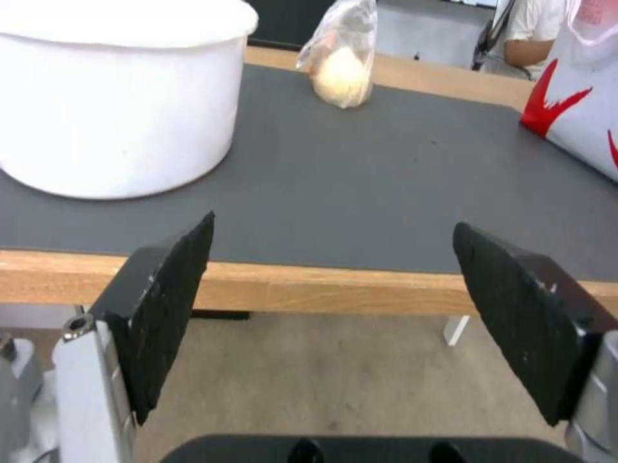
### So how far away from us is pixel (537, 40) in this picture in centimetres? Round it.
174 centimetres.

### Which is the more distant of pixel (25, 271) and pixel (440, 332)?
Pixel (440, 332).

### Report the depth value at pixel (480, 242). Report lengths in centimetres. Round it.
10 centimetres.

